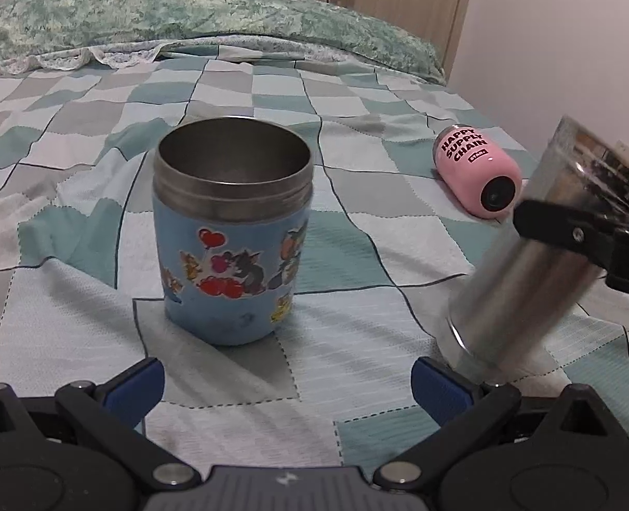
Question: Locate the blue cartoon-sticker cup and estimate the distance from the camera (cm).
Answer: (233,241), 16.8 centimetres

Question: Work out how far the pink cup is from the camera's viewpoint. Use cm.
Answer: 39.0 centimetres

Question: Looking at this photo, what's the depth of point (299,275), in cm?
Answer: 28.3 centimetres

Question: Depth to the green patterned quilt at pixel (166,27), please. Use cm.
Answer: 76.5 centimetres

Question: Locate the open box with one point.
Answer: There isn't an open box in this view.

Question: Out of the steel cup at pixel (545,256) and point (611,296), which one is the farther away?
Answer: point (611,296)

